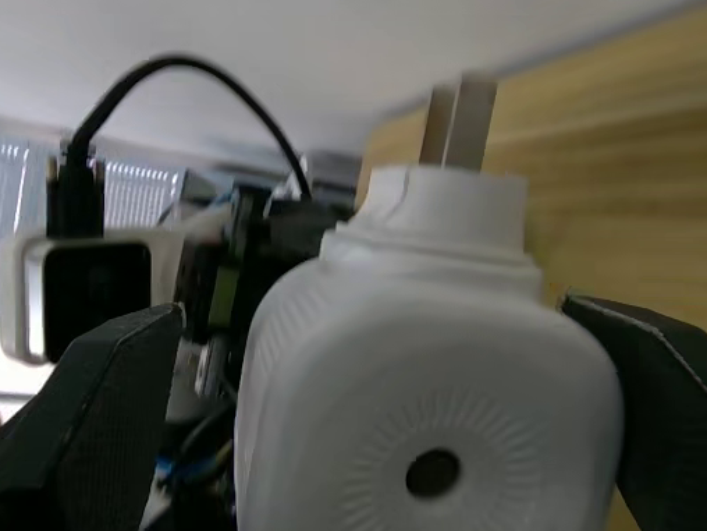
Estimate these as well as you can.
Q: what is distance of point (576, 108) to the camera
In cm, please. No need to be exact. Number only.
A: 40
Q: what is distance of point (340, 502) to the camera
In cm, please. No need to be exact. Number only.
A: 8
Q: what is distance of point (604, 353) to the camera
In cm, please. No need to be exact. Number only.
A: 8
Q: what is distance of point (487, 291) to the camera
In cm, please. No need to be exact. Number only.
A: 8
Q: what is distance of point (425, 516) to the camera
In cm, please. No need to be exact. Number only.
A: 8
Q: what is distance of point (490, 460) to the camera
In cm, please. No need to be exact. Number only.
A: 8
